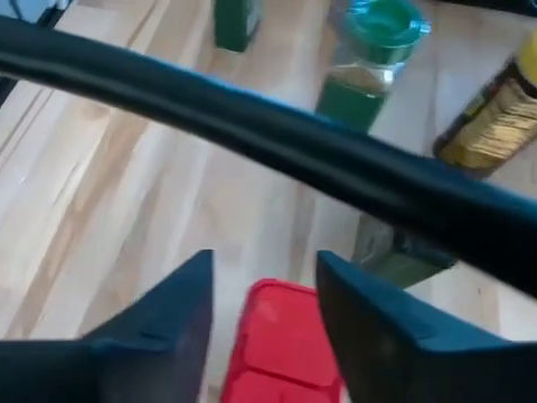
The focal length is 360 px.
Prompt: Which way should a wrist camera swing, right or left, to re-center its view from the green lid to the yellow-lidded jar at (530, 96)?
Response: right

Prompt: If the robot clears objects from right to left in the image, which does it pick first, the yellow-lidded jar or the green lid?
Response: the yellow-lidded jar

Prompt: Plotting raw top-origin pixel (x, y) centers on a standard y-up chart, which point sits nearer the chart's bottom, the yellow-lidded jar or the green lid?
Response: the green lid

